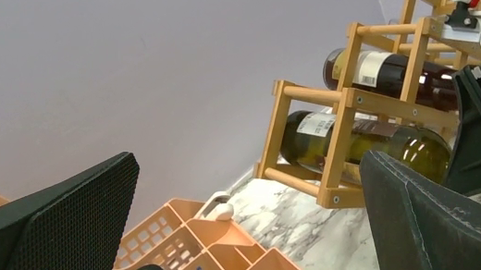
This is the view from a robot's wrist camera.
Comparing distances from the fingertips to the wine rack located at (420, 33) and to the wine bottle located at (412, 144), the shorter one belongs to the wine bottle.
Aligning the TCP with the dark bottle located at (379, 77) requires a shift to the right.
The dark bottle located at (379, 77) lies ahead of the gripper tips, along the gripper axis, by 0.308 metres.
